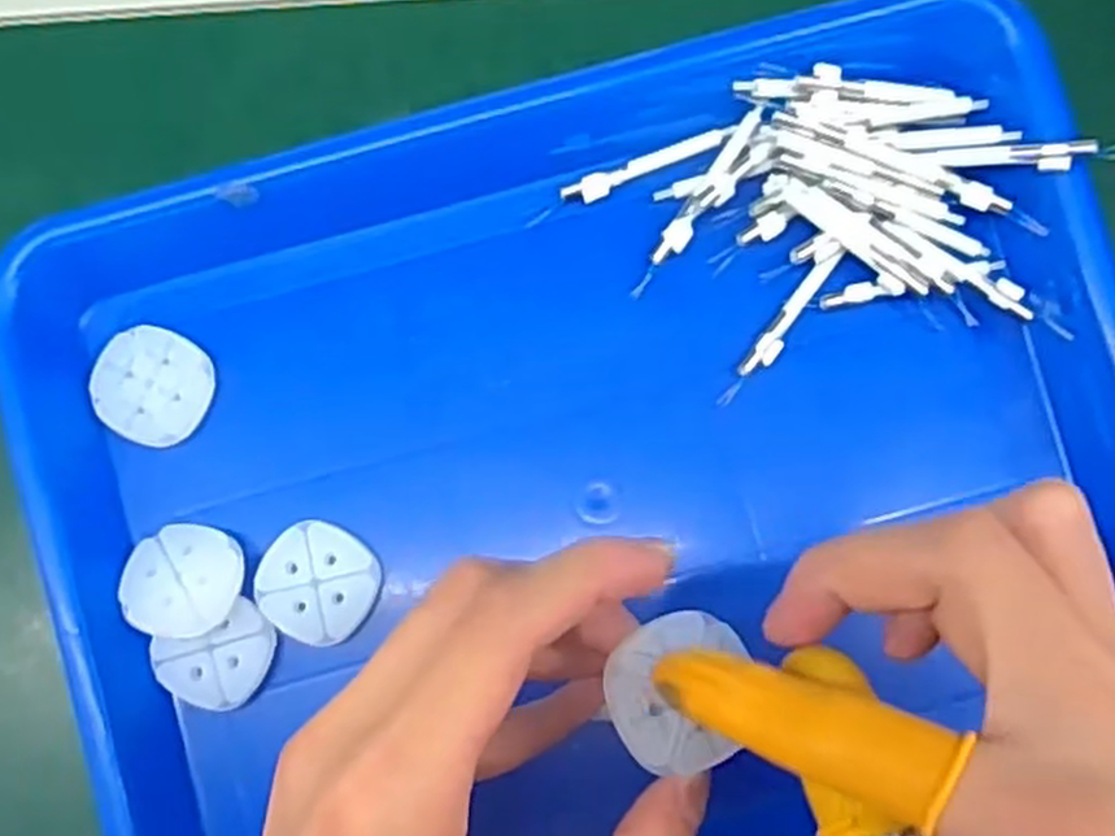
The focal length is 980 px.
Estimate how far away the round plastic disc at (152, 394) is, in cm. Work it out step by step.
Edge pixels: (87, 385), (217, 385)
Real size ≈ 4.1 cm
Size in the image = 217 − 87 = 130 px
Distance from the camera = focal length × real size ÷ size in the image = 980 × 4.1 ÷ 130 = 30.9 cm
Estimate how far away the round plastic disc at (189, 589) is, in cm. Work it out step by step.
Edge pixels: (119, 581), (244, 581)
Real size ≈ 3.8 cm
Size in the image = 244 − 119 = 125 px
Distance from the camera = focal length × real size ÷ size in the image = 980 × 3.8 ÷ 125 = 29.8 cm
